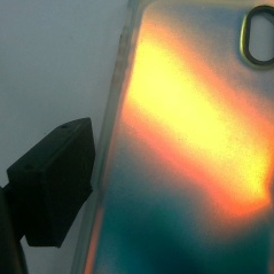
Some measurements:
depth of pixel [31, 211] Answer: 67 mm
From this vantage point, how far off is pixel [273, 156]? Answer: 80 mm
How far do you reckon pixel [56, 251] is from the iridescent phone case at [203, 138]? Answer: 62 mm
